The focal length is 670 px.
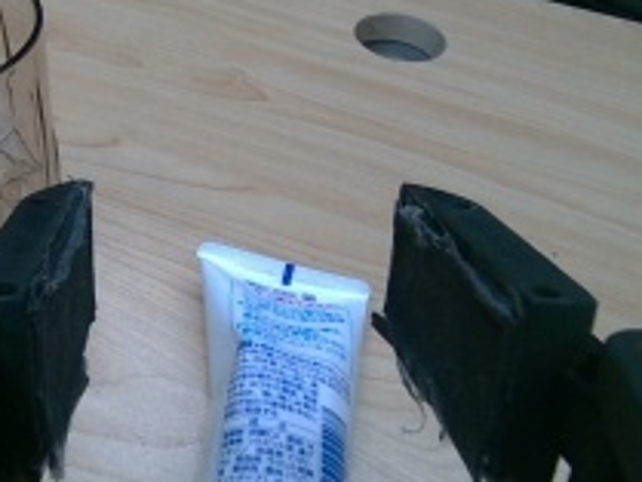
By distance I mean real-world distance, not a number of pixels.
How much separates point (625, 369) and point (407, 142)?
0.830ft

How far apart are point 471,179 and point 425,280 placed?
0.717 feet

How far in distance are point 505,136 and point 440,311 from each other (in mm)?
257

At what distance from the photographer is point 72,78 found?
310 millimetres

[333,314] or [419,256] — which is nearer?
[419,256]

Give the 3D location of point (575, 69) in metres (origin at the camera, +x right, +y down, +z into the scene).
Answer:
(0.133, -0.092, 0.384)

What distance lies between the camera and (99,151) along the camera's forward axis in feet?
0.915

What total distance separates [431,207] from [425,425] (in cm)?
13.9

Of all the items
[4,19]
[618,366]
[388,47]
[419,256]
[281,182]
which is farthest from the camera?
[388,47]

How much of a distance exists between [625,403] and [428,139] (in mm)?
260

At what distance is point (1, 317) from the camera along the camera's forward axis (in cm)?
6.8

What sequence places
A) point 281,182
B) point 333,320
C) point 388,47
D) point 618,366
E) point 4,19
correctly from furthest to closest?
1. point 388,47
2. point 281,182
3. point 333,320
4. point 4,19
5. point 618,366

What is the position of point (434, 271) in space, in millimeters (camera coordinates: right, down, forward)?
(15, 4, 94)

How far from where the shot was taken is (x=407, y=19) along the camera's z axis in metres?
0.398

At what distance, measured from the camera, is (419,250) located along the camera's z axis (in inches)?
3.88

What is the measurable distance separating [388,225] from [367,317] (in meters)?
0.053

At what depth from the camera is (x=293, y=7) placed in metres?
0.386

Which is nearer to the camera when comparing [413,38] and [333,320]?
[333,320]

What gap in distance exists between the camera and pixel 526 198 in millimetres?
305

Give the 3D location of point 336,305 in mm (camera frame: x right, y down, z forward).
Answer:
(4, 21, 230)

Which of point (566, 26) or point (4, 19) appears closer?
point (4, 19)

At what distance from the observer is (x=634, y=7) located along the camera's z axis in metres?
1.791

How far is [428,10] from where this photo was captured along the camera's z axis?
40.5cm
